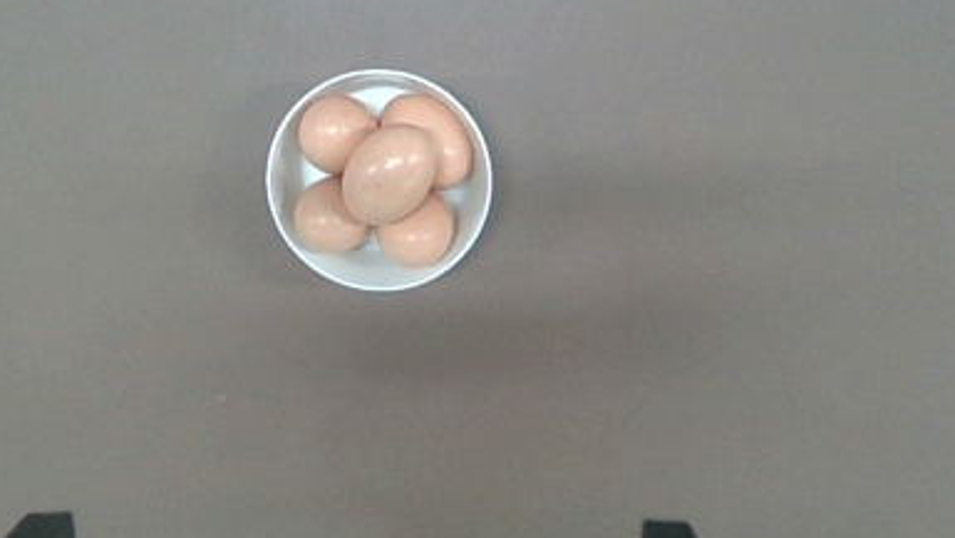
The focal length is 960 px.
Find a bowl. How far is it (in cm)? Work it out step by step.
Location: (365, 266)
Edge pixels: (266, 180), (492, 180)
Size in pixels = 492 - 266 = 226 px
True size: about 12.2 cm
Depth = focal length * true size / size in pixels = 960 * 12.2 / 226 = 51.8 cm
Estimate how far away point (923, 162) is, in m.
0.544
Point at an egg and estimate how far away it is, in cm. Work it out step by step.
Location: (388, 177)
Edge pixels: (389, 127), (389, 221)
Size in pixels = 221 - 127 = 94 px
True size: about 4.8 cm
Depth = focal length * true size / size in pixels = 960 * 4.8 / 94 = 49.0 cm
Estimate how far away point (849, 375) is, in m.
0.570
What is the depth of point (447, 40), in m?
0.538
